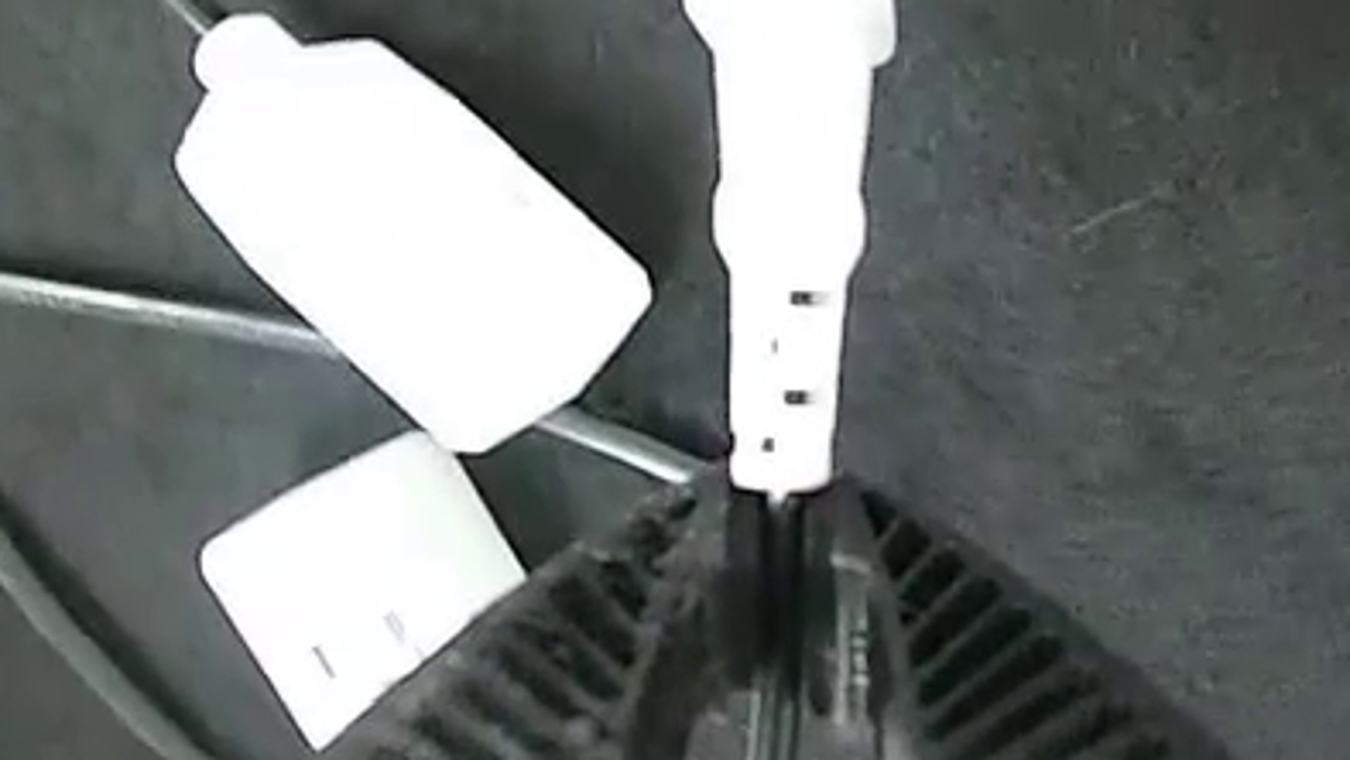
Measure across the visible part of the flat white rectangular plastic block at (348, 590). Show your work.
Physical span ≈ 3.6 cm
Endpoints: (252, 652), (480, 506)
Span in the image = sqrt((480 - 252)^2 + (652 - 506)^2) = 271 px
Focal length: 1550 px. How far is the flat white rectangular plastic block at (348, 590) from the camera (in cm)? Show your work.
Depth = focal length * physical span / span in the image = 1550 * 3.6 / 271 = 20.6 cm
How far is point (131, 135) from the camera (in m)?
0.201
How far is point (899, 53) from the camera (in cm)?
17.3
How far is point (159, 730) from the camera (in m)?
0.231
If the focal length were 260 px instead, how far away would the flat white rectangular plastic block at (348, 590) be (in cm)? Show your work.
Depth = focal length * physical span / span in the image = 260 * 3.6 / 271 = 3.5 cm
